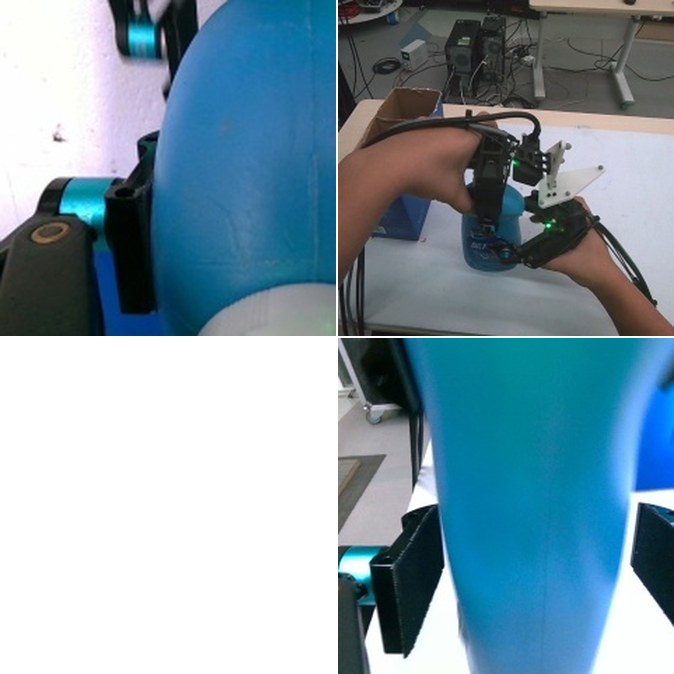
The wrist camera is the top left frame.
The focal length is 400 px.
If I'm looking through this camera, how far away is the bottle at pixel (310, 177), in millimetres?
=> I'd estimate 63 millimetres.
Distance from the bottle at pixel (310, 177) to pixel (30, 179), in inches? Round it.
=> Best guess: 11 inches.
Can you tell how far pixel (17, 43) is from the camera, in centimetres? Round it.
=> Pixel (17, 43) sits about 27 centimetres away.
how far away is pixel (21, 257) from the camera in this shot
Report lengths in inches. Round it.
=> About 3 inches.
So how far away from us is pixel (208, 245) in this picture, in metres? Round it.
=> The depth is 0.07 metres.
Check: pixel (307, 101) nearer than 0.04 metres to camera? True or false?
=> false
